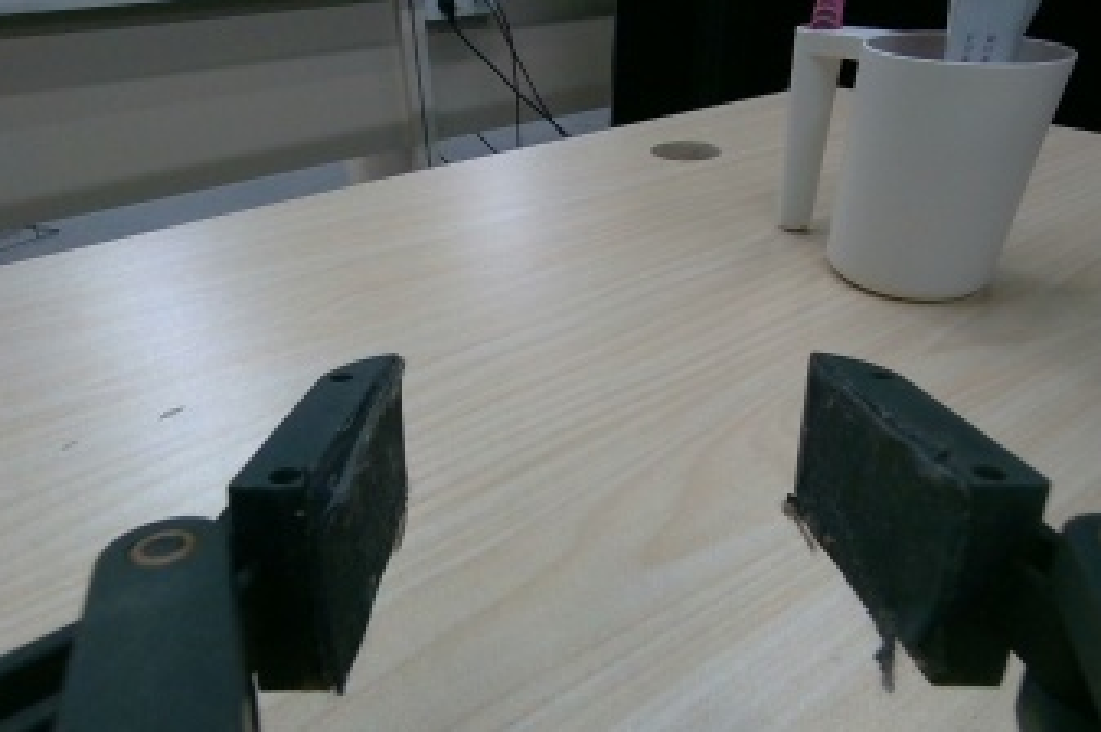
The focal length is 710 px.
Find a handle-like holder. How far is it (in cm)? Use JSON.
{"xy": [824, 47], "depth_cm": 31.4}
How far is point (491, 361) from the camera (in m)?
0.272
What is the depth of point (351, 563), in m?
0.079
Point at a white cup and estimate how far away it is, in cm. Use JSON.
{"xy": [949, 116], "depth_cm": 25.7}
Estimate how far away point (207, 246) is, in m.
0.382
